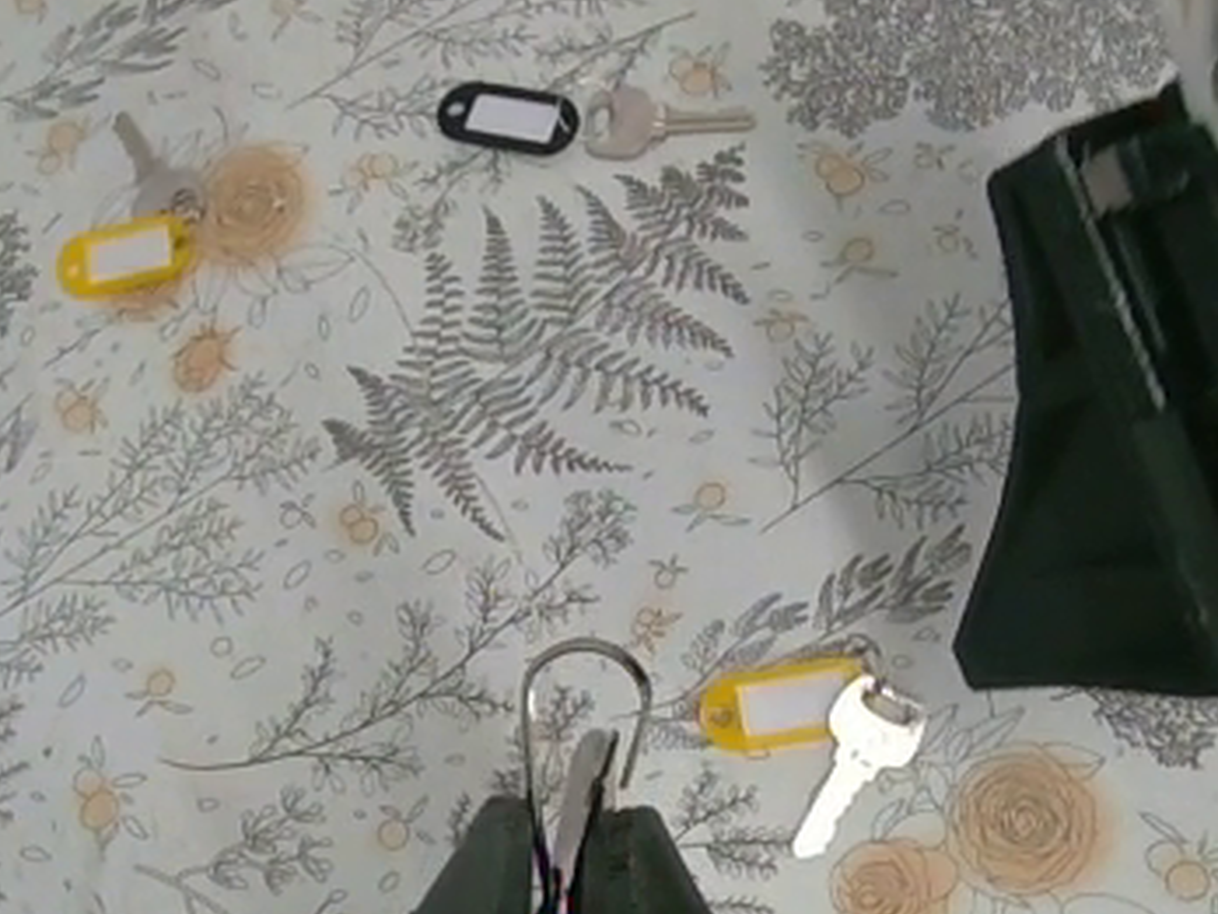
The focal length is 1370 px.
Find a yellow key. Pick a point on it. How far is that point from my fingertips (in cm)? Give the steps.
Where the fingertips would meet: pixel (554, 833), depth ≈ 14.9 cm
Yellow key: pixel (148, 250), depth ≈ 45.0 cm
Ahead = object depth − fingertip depth = 45.0 − 14.9 = 30.1 cm
Right of the fingertips ≈ -14.2 cm
Down from the fingertips ≈ -15.5 cm
Distance = √(ahead² + right² + down²) = √(30.1² + (-14.2)² + (-15.5)²) = 36.7 cm
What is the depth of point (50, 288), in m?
0.457
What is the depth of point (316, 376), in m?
0.432
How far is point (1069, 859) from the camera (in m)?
0.361
